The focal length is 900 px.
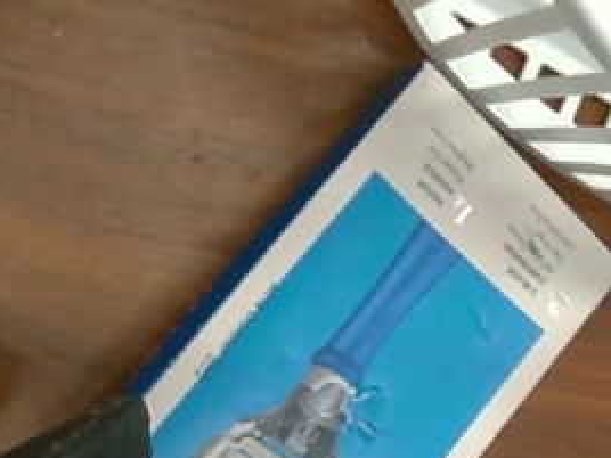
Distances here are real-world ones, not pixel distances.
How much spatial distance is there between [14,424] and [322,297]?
0.378 ft

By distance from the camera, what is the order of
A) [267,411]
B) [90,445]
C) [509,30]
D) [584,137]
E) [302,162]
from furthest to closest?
[302,162] > [267,411] > [584,137] > [509,30] > [90,445]

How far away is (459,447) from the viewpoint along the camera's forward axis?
0.322 metres

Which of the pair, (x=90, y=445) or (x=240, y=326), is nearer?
(x=90, y=445)

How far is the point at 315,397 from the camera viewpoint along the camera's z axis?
0.309 metres

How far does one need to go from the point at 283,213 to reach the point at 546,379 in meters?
0.139

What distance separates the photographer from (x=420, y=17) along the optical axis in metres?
0.312

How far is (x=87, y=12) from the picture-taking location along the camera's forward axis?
319 mm

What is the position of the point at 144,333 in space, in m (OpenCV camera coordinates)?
(-0.057, 0.038, 0.327)

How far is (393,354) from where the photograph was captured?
1.033 feet

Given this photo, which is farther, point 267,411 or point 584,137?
point 267,411

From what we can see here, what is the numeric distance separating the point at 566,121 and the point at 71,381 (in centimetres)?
19.4

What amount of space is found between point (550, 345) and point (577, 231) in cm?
4.4

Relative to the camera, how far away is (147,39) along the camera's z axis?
32.4 cm

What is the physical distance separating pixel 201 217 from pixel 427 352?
0.094m

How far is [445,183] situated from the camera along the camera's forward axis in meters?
0.314

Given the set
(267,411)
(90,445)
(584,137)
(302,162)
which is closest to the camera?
(90,445)

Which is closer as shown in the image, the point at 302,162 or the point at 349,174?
the point at 349,174

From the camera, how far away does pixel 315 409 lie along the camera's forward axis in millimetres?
310

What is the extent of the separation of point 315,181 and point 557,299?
0.331 ft

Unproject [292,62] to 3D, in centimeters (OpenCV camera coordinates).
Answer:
(-0.4, -6.0, 33.6)

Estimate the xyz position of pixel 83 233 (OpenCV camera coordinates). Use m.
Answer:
(-0.076, 0.002, 0.321)

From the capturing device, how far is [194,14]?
1.075 ft
